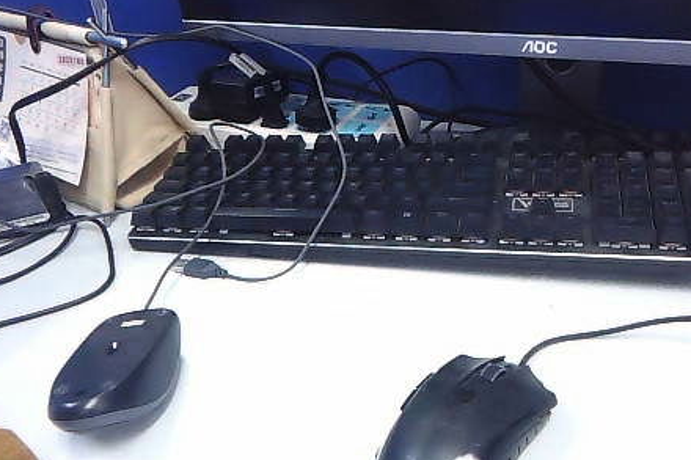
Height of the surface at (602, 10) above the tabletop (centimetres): 16.5
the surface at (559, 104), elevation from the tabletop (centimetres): 6.7
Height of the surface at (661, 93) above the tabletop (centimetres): 5.4
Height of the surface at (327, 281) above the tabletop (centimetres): 0.0
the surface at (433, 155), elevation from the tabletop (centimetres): 4.5
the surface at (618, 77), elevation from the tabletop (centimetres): 6.6
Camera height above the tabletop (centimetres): 31.1
